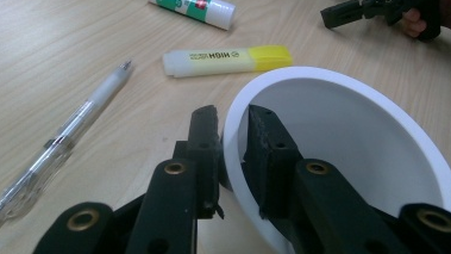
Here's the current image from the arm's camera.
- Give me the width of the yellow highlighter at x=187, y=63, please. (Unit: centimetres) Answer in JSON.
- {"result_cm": 2.1}
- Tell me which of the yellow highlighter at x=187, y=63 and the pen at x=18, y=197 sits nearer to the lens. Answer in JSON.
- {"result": "pen"}
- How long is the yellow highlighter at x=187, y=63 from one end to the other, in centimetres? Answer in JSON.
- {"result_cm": 11.9}
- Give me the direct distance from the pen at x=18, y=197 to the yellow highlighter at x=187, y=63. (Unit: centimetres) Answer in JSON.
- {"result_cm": 14.8}
